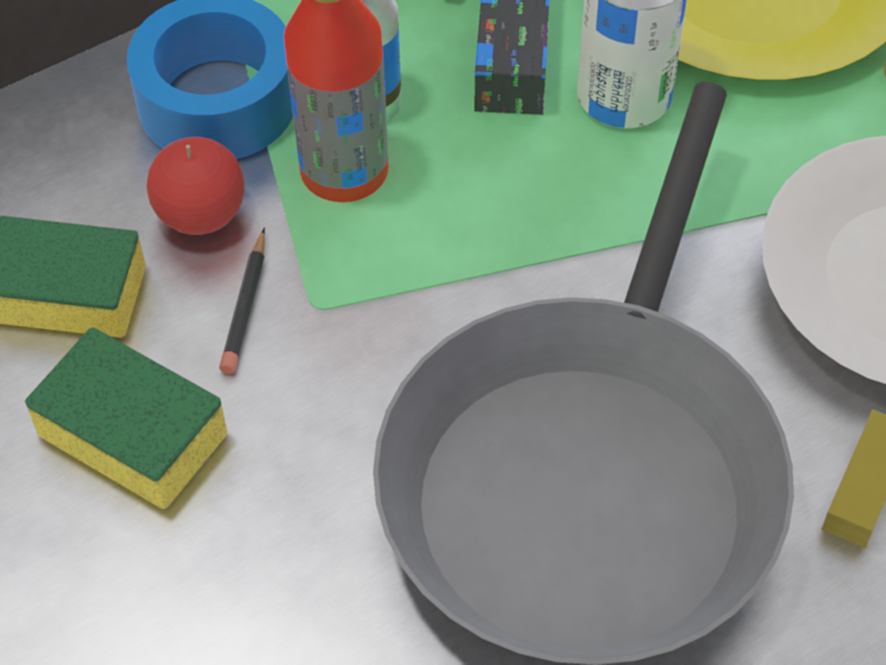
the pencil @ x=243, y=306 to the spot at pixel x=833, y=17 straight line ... 47.8 cm.
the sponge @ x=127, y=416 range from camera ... 102.4 cm.
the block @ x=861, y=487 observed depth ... 101.3 cm.
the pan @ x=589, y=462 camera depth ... 104.4 cm.
